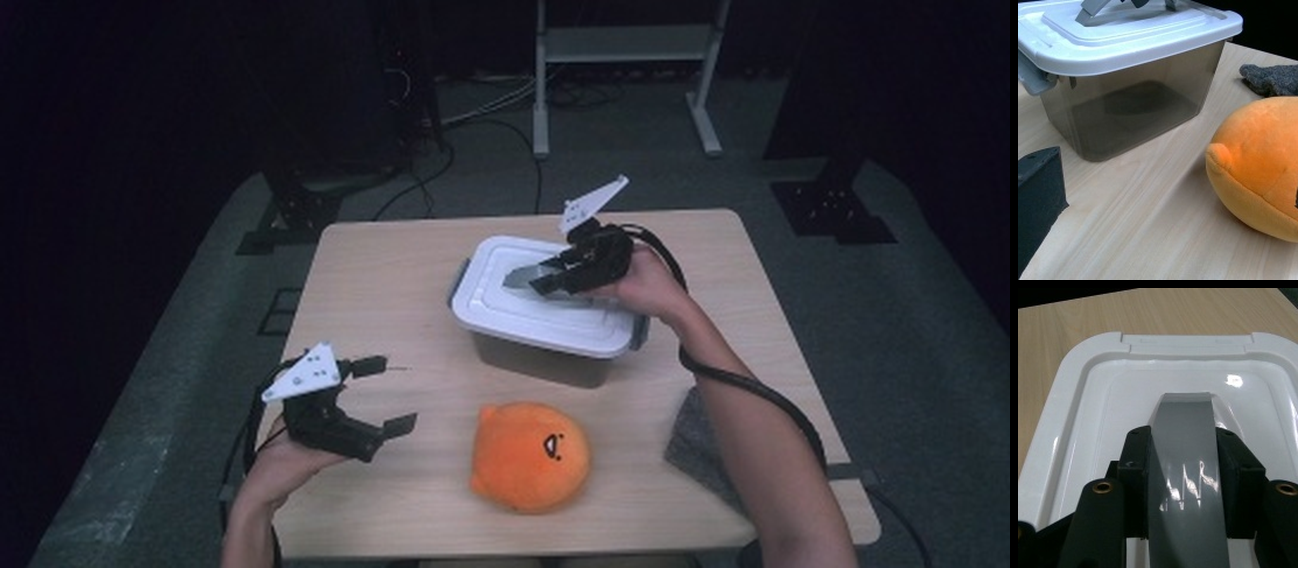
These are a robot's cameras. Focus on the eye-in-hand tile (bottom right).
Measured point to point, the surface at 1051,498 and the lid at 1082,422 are 49 mm apart.
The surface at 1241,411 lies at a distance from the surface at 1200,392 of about 26 mm.
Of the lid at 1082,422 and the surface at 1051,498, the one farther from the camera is the lid at 1082,422.
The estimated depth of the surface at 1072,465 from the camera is 121 mm.
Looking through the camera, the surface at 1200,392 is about 144 mm away.
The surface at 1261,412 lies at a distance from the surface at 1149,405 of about 64 mm.
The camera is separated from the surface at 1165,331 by 388 mm.
